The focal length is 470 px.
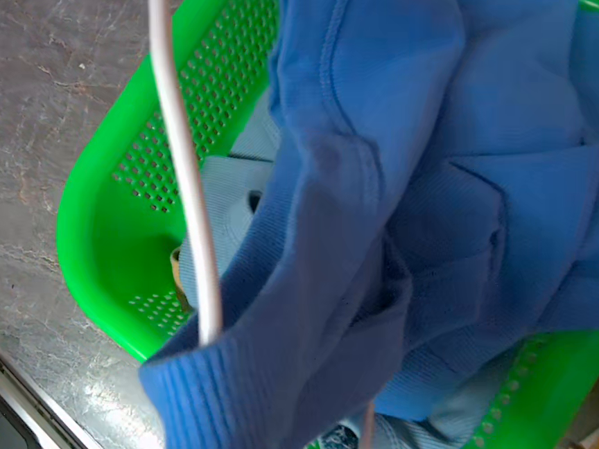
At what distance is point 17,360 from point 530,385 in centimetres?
33.6

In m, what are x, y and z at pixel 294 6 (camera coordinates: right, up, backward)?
(-0.003, 0.070, -0.168)

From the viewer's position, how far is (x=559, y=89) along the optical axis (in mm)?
240

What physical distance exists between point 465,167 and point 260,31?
0.584ft

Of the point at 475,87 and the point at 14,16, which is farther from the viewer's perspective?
the point at 14,16

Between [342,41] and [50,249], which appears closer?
[342,41]

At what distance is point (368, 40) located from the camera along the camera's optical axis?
178 mm

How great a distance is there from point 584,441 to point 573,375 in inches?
4.34

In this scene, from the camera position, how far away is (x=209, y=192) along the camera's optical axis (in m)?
0.284

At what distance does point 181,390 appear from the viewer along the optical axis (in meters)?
0.069

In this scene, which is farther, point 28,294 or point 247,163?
point 28,294

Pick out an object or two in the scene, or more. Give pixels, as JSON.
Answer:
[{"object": "wire hanger", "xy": [177, 113]}]

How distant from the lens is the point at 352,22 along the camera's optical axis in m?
0.176

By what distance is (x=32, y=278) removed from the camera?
34.1 cm

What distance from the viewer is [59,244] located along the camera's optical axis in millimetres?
242

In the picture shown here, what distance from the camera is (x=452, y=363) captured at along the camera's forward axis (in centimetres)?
20.9

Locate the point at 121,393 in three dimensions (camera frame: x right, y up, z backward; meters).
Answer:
(-0.131, -0.116, -0.321)

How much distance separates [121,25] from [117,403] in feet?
0.966
